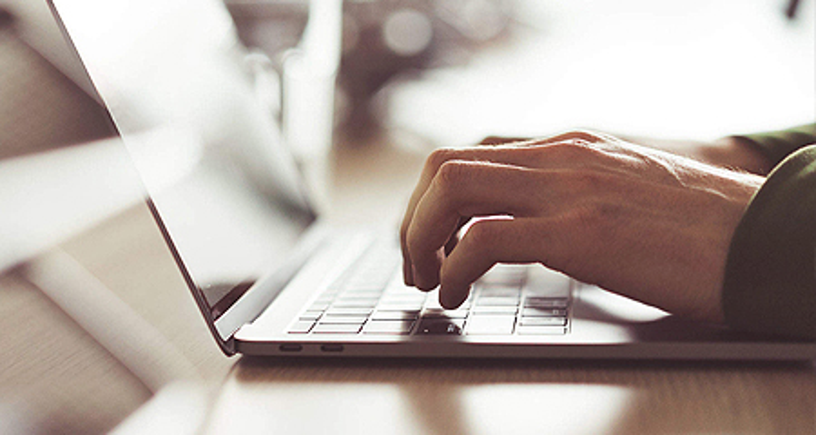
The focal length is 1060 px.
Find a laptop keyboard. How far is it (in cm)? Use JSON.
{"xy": [423, 312], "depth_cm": 41.9}
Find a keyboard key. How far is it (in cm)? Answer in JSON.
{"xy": [388, 327], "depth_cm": 40.3}
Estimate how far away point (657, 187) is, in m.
0.41
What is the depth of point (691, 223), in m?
0.40
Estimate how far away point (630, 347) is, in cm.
37.0
